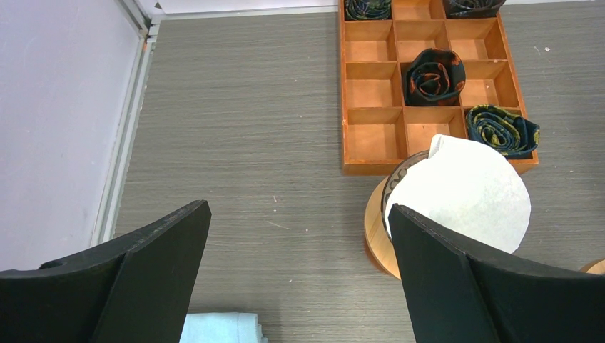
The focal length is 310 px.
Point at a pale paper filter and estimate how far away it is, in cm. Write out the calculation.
Location: (461, 187)
Edges: (399, 183), (529, 201)
Apparent size = √((529 − 399)² + (201 − 183)²) = 131 px
Actual size ≈ 9.7 cm
Depth = focal length × actual size / apparent size = 310 × 9.7 / 131 = 23.0 cm
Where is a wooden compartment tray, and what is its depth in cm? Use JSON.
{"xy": [389, 128], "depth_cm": 48.7}
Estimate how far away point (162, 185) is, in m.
0.48
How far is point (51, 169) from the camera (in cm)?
43.0
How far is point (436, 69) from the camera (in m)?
0.47
